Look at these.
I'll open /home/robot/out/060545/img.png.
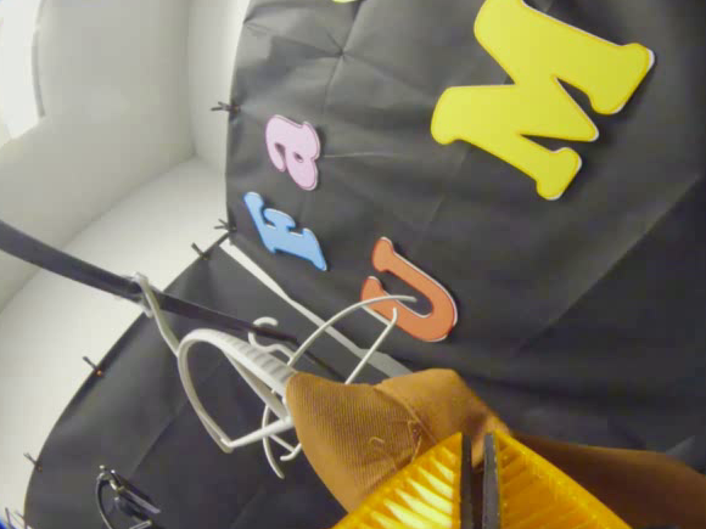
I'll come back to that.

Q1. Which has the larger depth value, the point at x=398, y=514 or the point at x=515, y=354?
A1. The point at x=515, y=354, I'd say.

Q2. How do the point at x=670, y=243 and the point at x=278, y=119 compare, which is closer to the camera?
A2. The point at x=670, y=243 sits closer.

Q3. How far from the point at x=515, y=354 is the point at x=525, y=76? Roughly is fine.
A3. Looks like 673 millimeters.

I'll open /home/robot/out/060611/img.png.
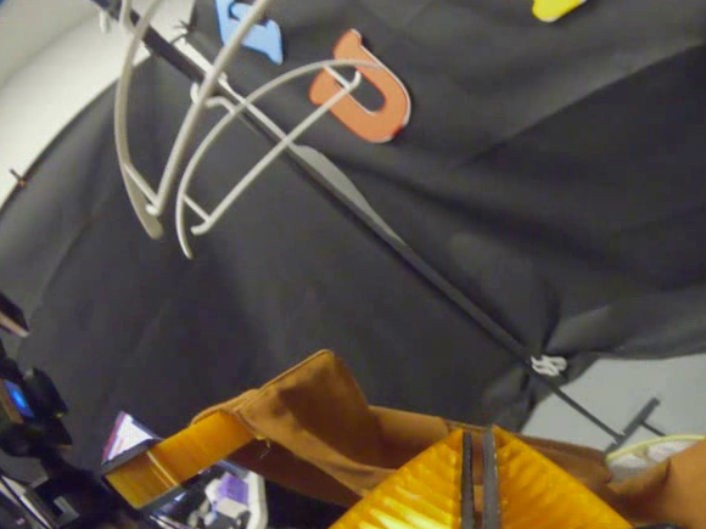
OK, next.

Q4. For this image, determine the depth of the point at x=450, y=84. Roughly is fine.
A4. It's 666 millimeters away.

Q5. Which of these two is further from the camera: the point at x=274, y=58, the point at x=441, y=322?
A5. The point at x=441, y=322, I'd say.

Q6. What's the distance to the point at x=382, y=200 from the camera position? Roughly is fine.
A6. 999 millimeters from the camera.

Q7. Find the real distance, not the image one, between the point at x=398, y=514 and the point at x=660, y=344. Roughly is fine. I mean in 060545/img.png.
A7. About 734 millimeters apart.

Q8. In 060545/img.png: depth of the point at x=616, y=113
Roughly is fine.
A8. The point at x=616, y=113 sits about 431 millimeters away.

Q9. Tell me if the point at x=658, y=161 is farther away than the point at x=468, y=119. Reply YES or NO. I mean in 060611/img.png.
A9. NO

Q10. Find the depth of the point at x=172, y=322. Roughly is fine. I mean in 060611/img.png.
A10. About 1272 millimeters from the camera.

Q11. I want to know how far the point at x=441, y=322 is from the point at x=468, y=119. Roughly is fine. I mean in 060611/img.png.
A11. Straight line: 624 millimeters.

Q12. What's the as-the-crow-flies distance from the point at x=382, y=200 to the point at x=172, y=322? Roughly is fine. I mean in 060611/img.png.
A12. Straight line: 879 millimeters.

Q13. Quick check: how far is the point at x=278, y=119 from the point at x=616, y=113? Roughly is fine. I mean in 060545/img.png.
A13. My estimate is 846 millimeters.

